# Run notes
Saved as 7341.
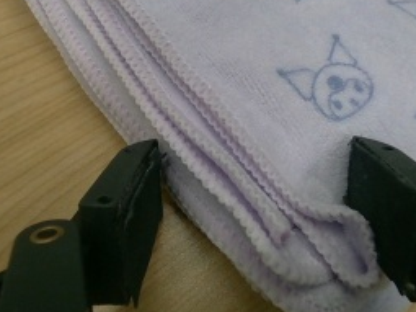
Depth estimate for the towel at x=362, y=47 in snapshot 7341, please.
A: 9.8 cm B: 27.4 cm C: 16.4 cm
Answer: A
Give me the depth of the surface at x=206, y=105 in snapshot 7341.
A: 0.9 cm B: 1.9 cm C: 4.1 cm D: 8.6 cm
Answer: D
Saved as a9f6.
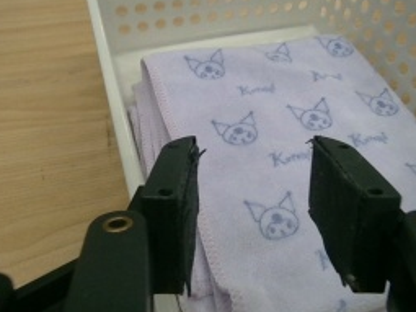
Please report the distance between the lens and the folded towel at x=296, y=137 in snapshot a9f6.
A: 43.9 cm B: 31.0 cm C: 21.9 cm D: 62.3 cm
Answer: C
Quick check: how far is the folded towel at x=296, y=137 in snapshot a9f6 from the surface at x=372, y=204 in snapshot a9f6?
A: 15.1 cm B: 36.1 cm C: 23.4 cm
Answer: A
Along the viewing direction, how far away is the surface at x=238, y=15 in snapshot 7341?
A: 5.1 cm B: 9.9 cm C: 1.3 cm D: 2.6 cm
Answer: B
